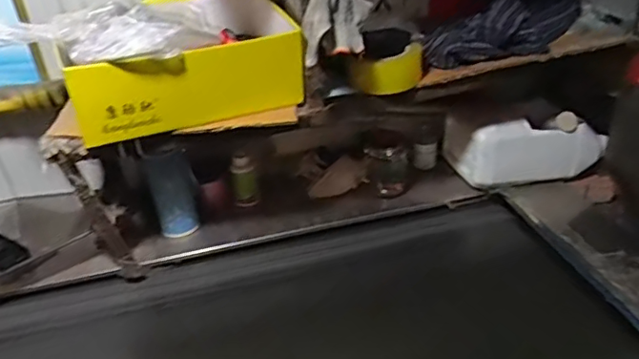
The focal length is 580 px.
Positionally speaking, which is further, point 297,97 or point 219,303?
point 219,303

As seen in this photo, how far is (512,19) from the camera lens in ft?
2.972

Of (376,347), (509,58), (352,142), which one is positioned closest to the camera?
(509,58)

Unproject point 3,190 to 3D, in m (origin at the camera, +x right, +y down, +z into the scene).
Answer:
(-0.617, 0.021, 1.131)

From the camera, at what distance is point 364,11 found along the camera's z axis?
30.52 inches

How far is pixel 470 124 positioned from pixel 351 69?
0.354 m

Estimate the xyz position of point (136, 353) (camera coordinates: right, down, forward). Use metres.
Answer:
(-0.344, 0.328, 1.092)

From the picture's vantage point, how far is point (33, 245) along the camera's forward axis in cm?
106.9

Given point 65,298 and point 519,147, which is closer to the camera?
point 65,298

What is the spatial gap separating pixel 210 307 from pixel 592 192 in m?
0.853

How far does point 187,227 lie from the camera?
1.086 meters

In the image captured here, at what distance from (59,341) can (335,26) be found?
2.429 feet

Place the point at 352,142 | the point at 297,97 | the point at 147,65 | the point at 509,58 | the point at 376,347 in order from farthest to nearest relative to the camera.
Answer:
the point at 352,142
the point at 376,347
the point at 509,58
the point at 297,97
the point at 147,65

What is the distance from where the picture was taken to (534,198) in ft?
4.094

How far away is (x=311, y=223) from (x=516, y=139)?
0.423m

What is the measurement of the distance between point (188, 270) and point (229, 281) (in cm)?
8.1

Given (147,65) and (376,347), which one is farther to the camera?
(376,347)

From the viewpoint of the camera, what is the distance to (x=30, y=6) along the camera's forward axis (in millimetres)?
960

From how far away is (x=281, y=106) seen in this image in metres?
0.892

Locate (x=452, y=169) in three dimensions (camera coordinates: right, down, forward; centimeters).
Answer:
(28.5, -2.1, 124.1)

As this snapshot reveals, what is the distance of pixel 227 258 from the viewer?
1.081 metres

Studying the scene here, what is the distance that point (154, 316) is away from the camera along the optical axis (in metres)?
1.098

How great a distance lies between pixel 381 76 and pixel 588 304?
478 mm
